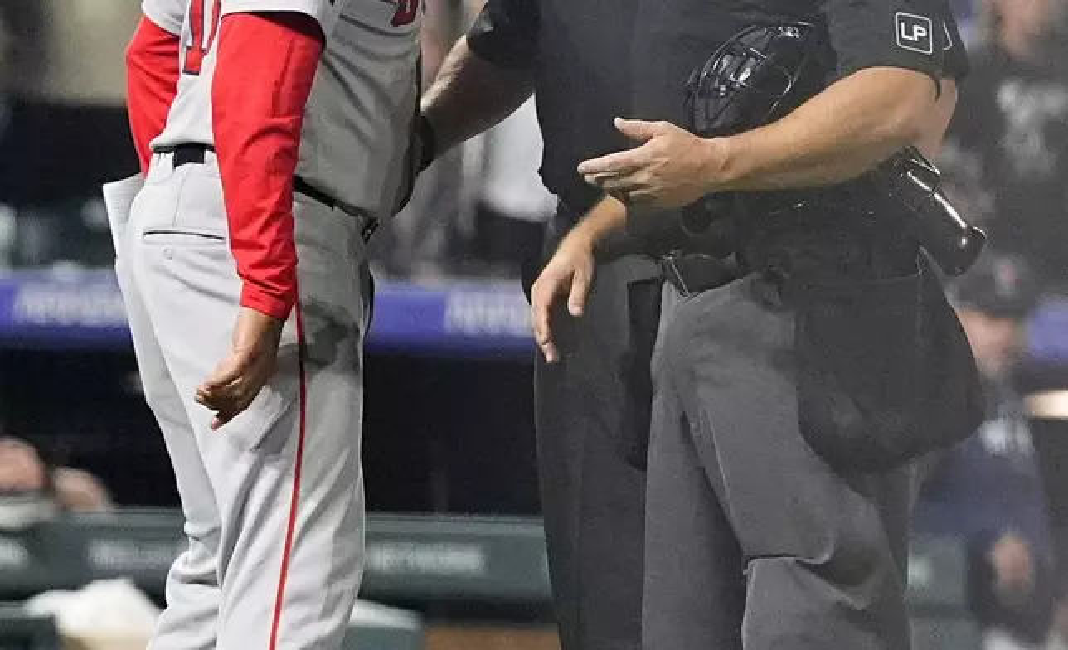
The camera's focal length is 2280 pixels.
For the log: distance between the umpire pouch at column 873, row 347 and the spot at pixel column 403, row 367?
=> 0.80 m
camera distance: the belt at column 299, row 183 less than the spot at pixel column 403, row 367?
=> yep
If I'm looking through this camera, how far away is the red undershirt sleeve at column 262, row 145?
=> 2.68 m
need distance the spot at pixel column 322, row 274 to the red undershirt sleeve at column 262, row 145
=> 0.21 m
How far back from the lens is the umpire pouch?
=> 3.00 m
